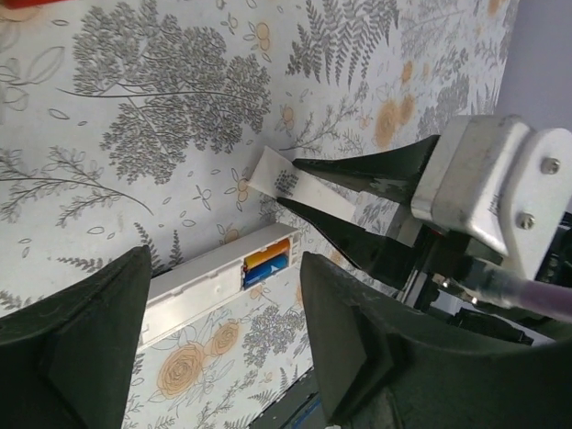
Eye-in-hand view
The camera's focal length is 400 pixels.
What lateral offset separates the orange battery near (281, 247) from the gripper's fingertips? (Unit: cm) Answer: right by 3.6 centimetres
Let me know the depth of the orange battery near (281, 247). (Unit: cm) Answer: 27.7 centimetres
